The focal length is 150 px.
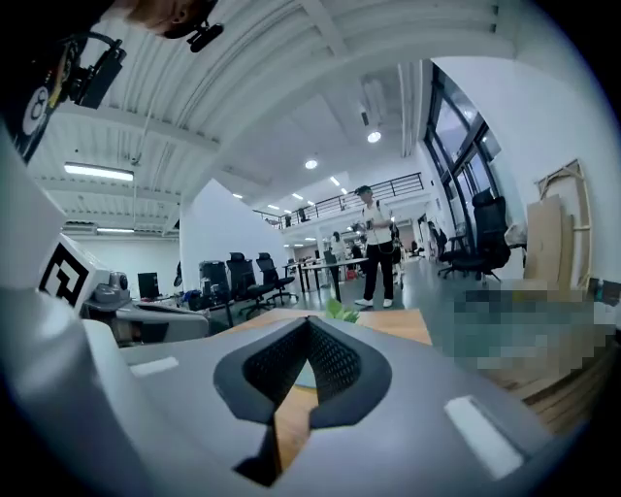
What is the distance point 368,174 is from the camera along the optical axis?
20.652ft

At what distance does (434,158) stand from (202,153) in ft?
22.20

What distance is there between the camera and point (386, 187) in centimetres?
589.0

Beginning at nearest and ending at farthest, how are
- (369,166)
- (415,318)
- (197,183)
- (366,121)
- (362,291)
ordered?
(415,318), (197,183), (362,291), (366,121), (369,166)

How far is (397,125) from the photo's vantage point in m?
4.18

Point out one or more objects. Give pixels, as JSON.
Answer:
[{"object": "leaves", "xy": [341, 311]}]

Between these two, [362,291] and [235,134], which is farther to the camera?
[362,291]

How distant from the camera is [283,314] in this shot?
0.99m

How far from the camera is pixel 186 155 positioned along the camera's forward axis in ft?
5.36

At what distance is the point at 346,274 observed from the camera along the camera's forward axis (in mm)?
4339

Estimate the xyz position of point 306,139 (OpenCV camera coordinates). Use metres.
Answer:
(-0.171, -4.329, 5.152)

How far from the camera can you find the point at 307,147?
5605mm

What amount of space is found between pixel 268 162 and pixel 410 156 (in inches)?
259.34

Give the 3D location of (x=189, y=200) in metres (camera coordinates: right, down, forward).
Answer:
(-2.547, -0.970, 2.505)

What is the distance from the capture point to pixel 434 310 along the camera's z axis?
1.36 metres

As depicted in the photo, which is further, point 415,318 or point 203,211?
point 203,211

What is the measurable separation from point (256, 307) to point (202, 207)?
101.79 inches

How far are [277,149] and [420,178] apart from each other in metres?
6.35
